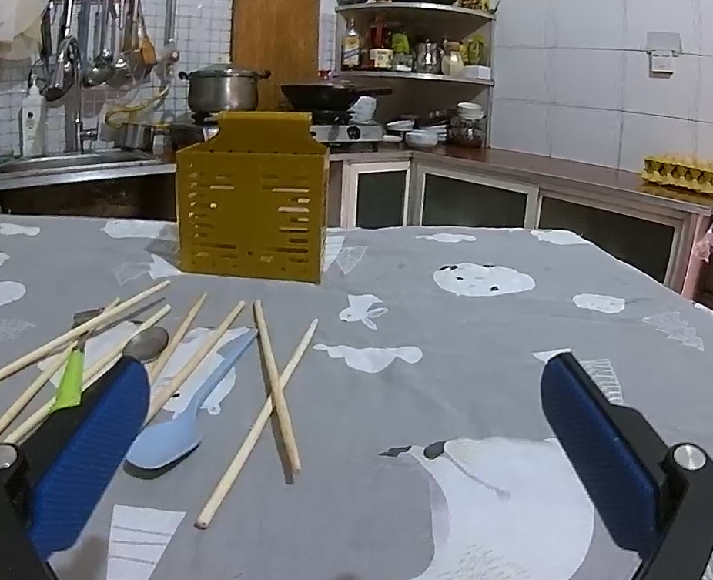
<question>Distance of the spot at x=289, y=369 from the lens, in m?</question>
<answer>The depth is 0.321 m.</answer>
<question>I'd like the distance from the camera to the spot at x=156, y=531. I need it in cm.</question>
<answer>Around 18.1 cm.</answer>
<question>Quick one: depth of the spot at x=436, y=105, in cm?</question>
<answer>It's roughly 217.3 cm from the lens.</answer>
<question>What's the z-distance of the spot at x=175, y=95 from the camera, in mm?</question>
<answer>Its depth is about 1605 mm.</answer>
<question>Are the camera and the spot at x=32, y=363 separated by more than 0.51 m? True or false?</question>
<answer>false</answer>
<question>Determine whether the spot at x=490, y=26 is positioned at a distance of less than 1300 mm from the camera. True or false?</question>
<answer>false</answer>
